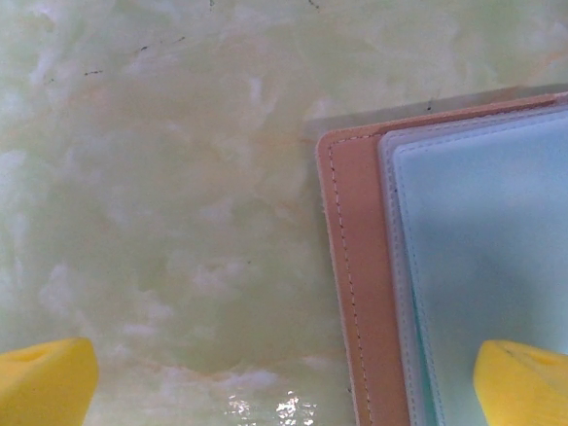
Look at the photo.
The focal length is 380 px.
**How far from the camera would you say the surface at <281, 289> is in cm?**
Around 11 cm

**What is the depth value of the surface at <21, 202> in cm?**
Around 12 cm

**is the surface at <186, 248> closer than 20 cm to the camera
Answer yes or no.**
Yes

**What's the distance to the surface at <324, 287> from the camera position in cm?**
Around 11 cm

